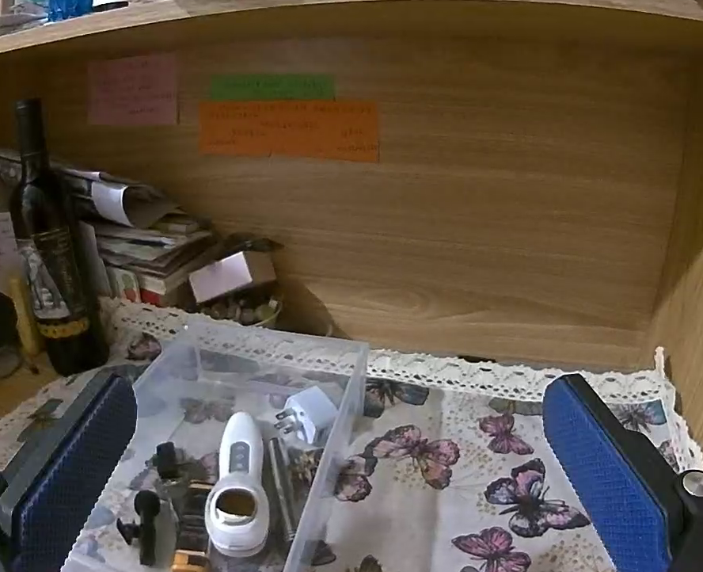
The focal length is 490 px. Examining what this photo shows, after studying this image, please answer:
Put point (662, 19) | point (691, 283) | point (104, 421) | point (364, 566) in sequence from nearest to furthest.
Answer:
point (104, 421), point (662, 19), point (364, 566), point (691, 283)

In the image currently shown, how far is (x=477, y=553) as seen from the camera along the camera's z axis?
0.29 metres

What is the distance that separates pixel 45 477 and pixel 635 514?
0.10 metres

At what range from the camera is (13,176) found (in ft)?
1.48

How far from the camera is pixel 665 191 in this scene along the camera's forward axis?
415 mm

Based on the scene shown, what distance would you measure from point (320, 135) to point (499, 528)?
40.2cm

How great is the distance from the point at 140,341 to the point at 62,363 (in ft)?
0.30

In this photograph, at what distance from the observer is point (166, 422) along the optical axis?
0.40 metres

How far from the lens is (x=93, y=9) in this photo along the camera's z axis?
1.007ft

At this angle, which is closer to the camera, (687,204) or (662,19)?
(662,19)

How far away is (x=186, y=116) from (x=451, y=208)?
1.040 feet

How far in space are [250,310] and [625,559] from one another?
18.38 inches

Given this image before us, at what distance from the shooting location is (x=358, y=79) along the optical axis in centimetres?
45.6

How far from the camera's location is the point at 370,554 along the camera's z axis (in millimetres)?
293

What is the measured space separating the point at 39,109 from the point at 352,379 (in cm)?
38.7

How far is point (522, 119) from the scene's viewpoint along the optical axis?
0.43 meters

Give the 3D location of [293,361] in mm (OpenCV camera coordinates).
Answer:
(-53, 70, 443)

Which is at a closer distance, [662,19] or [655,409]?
[662,19]

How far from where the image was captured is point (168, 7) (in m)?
0.26

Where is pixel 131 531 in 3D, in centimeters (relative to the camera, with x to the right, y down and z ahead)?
(-15.1, 17.6, 28.7)

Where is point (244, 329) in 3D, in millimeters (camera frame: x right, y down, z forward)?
(-95, 39, 427)

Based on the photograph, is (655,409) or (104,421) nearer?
(104,421)

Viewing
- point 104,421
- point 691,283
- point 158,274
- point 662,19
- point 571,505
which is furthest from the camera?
point 158,274
